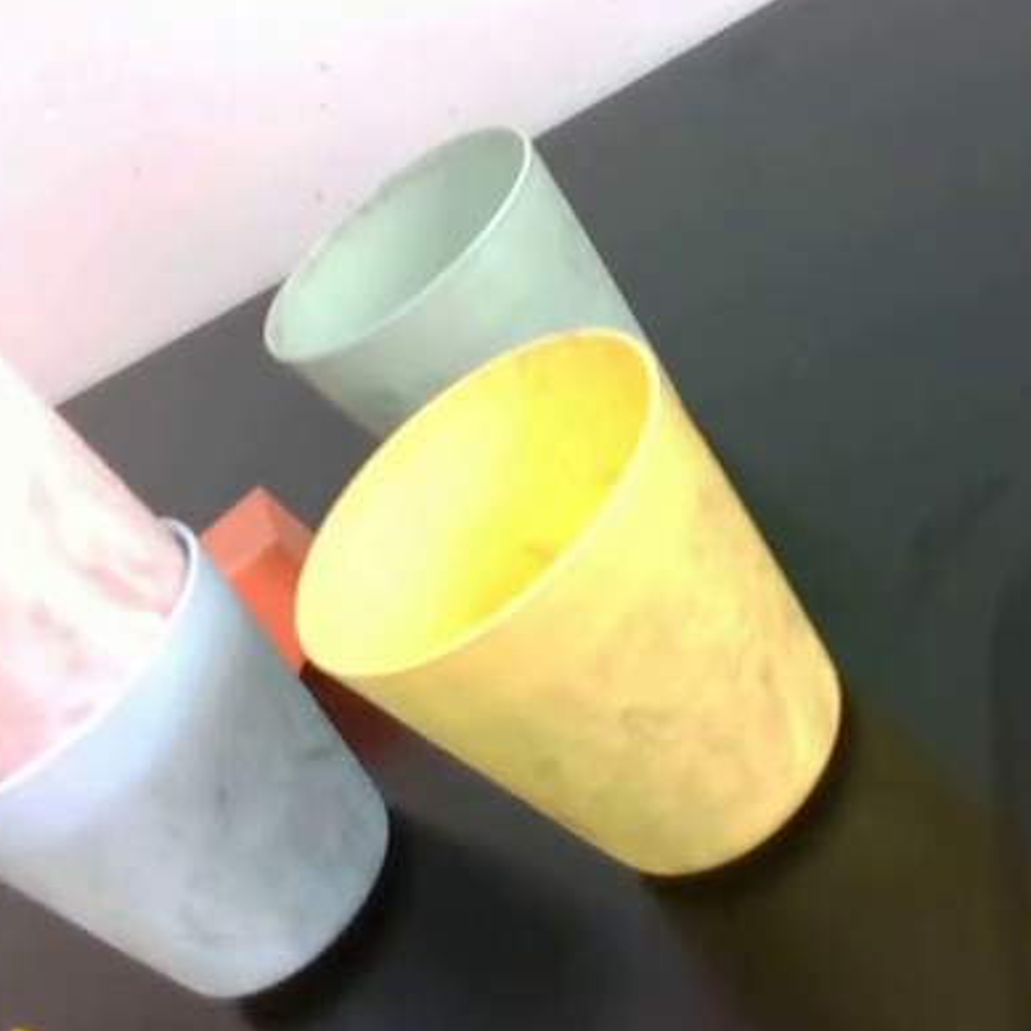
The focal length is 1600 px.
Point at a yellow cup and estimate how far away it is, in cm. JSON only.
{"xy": [568, 616], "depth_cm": 25.1}
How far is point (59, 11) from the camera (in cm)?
57.7
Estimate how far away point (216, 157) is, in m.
0.62
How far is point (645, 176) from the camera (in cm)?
51.8
